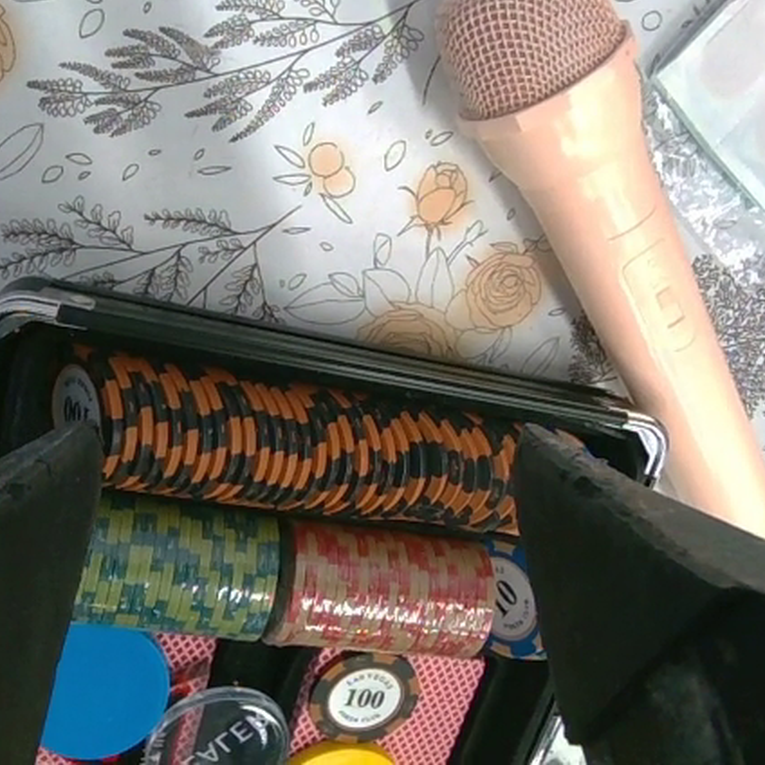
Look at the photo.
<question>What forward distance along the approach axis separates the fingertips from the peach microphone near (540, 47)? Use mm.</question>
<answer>93 mm</answer>
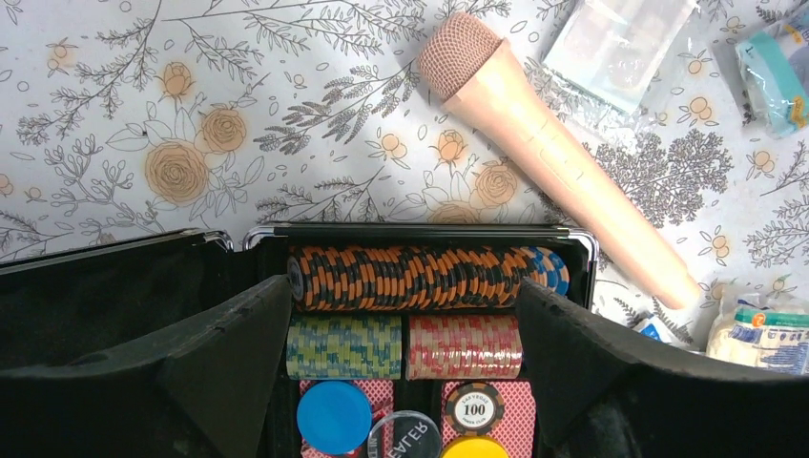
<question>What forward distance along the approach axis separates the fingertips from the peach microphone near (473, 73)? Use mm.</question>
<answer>117 mm</answer>
